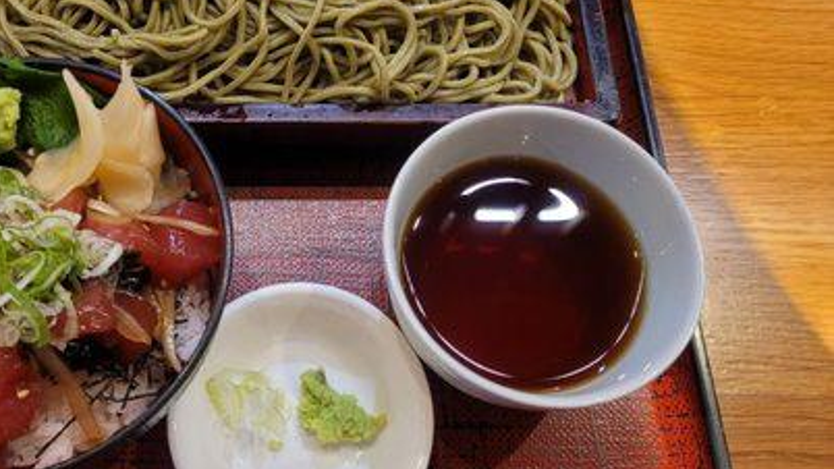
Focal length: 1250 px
<question>i need the depth for point [735, 337]
[m] Answer in JSON.</question>
<answer>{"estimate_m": 0.42}</answer>
<question>In this picture, how far from the camera is point [183, 71] (m)? Answer in JSON.</question>
<answer>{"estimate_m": 0.44}</answer>
<question>What's the depth of the poke bowl seen at [5, 272] in this frame (m)? Answer in JSON.</question>
<answer>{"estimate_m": 0.34}</answer>
<question>If I drew a straight line from the poke bowl seen at [5, 272] to the white ceramic cup seen at [619, 185], how long would it be (m)? Answer in JSON.</question>
<answer>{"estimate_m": 0.19}</answer>
<question>Estimate depth: the white ceramic cup seen at [619, 185]. [m] Answer in JSON.</question>
<answer>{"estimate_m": 0.39}</answer>
<question>What distance is point [525, 374] from the camera at (m)? Answer in JSON.</question>
<answer>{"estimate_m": 0.38}</answer>
<question>Is point [32, 330] less than 0.14 m away from where the picture was taken? Answer in JSON.</question>
<answer>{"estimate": false}</answer>
